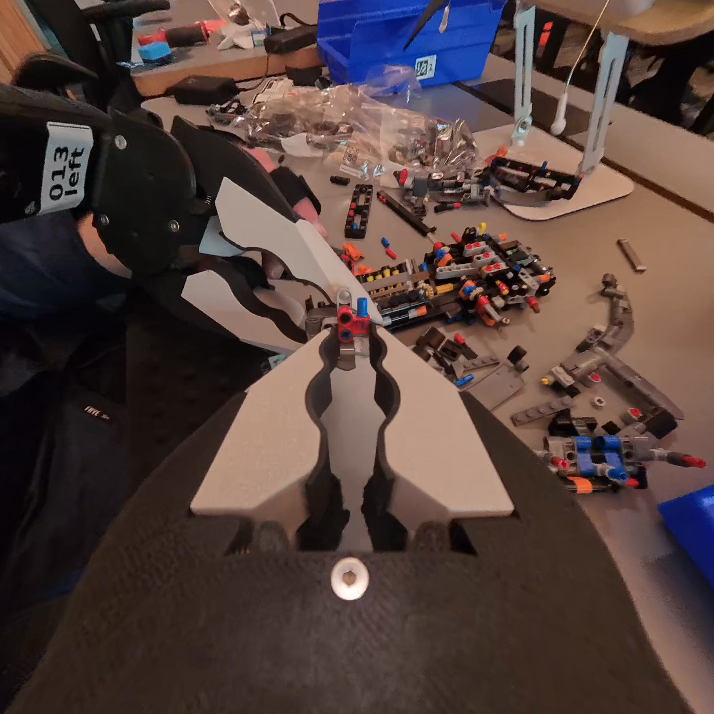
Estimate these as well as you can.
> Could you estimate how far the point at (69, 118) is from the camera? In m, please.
~0.134 m
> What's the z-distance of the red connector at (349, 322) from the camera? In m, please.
~0.145 m
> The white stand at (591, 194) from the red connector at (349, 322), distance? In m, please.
~0.413 m
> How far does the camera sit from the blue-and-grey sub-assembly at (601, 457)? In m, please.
~0.195 m
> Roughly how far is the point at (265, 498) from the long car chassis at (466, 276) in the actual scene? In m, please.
~0.274 m
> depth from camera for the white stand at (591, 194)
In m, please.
~0.385 m
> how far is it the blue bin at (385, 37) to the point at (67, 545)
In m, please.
~0.814 m
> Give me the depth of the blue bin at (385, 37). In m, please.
~0.532 m
